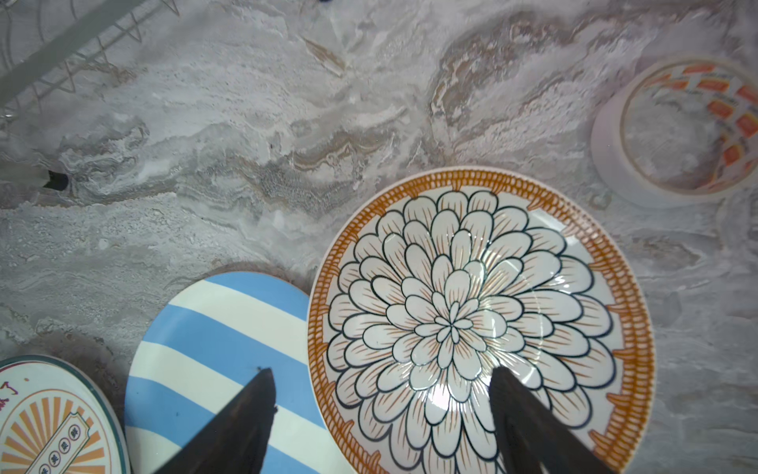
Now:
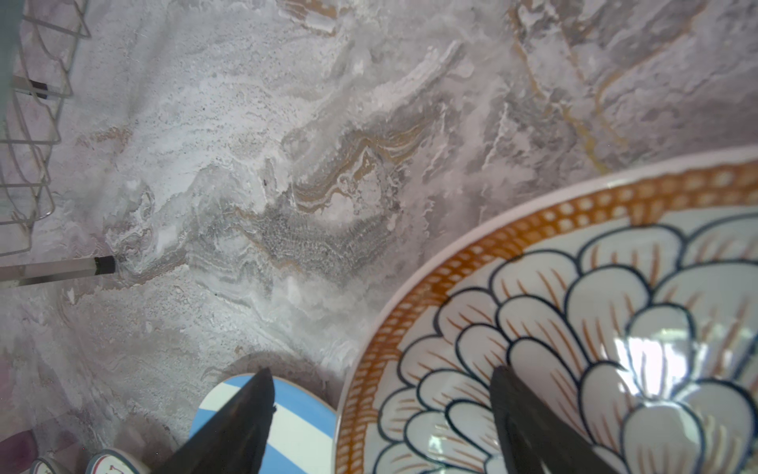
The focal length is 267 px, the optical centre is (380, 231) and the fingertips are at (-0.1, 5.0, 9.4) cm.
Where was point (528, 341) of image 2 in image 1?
[414, 245]
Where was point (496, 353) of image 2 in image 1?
[400, 251]
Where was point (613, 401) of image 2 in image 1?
[443, 271]
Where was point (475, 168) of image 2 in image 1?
[403, 166]
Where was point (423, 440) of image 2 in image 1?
[357, 296]
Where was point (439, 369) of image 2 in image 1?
[372, 256]
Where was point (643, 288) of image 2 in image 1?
[457, 221]
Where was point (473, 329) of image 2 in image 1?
[391, 235]
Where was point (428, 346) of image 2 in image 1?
[370, 240]
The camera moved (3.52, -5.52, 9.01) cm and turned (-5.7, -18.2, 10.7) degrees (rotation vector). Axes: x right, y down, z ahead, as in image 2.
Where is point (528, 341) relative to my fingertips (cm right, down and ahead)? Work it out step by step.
Match in image 1: (414, 245)
Lens distortion: small
With the camera's turn undone = (414, 245) rotated by (5.7, 18.2, -10.7) degrees = (506, 203)
Parallax in y = 203 - 341 = -138 px
Pixels from centre = 203 - 231 = -28 px
Depth = (focal length * move down - pixels from centre * move ahead) / parallax = (267 * (-5.52) - (-28) * 9.01) / (-138) = (-1473.84 - (-252.28)) / (-138) = -1221.56 / (-138) = 8.9 cm
Right of the camera ≈ 4.9 cm
Down from the camera ≈ 3.4 cm
Offset = (right, down, depth) - fingertips = (4.9, 3.4, 8.9) - (-0.1, 5.0, 9.4) = (5.0, -1.6, -0.5) cm
Would the fingertips close on that exact spot? maybe
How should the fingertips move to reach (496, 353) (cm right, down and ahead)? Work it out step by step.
Match in image 1: (400, 251)
Lens distortion: small
With the camera's turn undone = (400, 251) rotated by (5.7, 18.2, -10.7) degrees = (491, 212)
Parallax in y = 212 - 353 = -141 px
Pixels from centre = 212 - 231 = -19 px
Depth = (focal length * move down - pixels from centre * move ahead) / parallax = (267 * (-5.52) - (-19) * 9.01) / (-141) = (-1473.84 - (-171.19)) / (-141) = -1302.65 / (-141) = 9.2 cm
Right of the camera ≈ 4.0 cm
Down from the camera ≈ 4.0 cm
Offset = (right, down, depth) - fingertips = (4.0, 4.0, 9.2) - (-0.1, 5.0, 9.4) = (4.1, -1.0, -0.2) cm
Would the fingertips close on that exact spot? maybe
